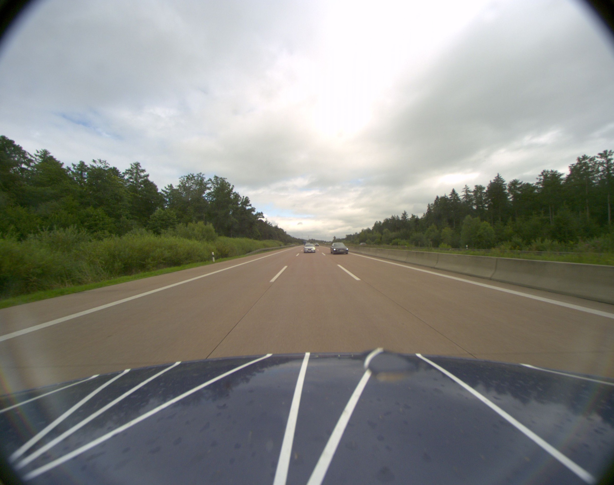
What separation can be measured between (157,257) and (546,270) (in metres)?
21.3

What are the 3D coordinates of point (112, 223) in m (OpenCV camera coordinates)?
(-41.16, -4.49, 45.41)

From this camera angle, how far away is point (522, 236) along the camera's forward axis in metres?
43.1

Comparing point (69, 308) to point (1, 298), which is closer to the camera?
point (69, 308)

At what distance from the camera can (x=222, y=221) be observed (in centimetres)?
7133

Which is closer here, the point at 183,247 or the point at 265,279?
the point at 265,279

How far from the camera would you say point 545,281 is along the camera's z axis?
6.07 meters

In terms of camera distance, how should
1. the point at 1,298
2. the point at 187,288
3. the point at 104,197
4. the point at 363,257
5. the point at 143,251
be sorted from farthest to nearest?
the point at 104,197 > the point at 363,257 > the point at 143,251 > the point at 1,298 > the point at 187,288

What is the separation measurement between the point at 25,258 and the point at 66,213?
1545 inches

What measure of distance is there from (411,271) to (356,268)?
119 inches

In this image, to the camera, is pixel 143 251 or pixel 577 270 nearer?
pixel 577 270

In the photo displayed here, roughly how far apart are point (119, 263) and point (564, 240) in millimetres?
63632

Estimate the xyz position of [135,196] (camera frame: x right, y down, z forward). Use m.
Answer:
(-60.91, -17.15, 76.24)

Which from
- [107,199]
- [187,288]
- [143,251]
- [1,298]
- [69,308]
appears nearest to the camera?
[69,308]

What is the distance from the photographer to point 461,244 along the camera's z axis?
209 feet

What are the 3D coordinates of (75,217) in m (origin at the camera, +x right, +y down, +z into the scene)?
(-42.32, -4.99, 39.27)

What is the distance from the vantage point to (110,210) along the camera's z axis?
49.5m

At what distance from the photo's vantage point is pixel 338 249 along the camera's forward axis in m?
30.8

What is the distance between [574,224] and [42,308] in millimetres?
64270

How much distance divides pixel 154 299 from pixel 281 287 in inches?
164

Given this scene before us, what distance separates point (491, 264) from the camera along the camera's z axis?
7919 millimetres

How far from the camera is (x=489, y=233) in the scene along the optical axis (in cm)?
4955

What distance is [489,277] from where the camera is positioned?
25.9ft
